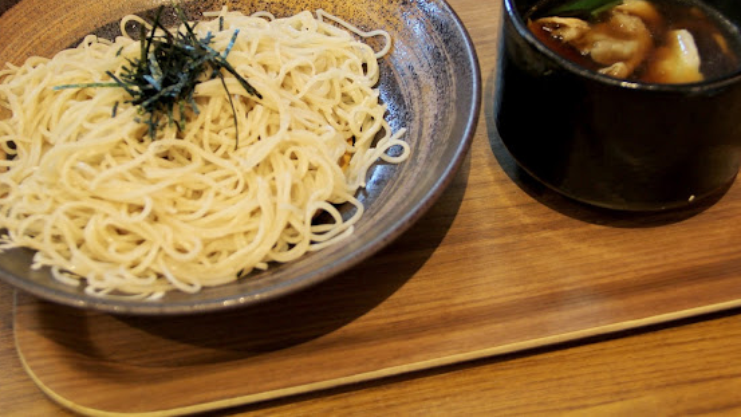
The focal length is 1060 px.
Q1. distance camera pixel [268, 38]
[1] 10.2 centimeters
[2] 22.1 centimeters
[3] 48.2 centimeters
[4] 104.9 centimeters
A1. 3

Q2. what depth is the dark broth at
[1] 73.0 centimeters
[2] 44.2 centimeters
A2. 2

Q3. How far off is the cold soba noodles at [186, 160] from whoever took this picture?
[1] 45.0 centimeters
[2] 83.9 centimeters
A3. 1

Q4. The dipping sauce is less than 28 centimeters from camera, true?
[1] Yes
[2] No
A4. 2

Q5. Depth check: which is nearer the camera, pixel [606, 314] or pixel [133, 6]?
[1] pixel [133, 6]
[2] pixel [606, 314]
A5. 2

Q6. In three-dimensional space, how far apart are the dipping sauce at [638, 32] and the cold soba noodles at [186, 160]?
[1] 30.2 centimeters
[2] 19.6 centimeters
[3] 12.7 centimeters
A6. 2

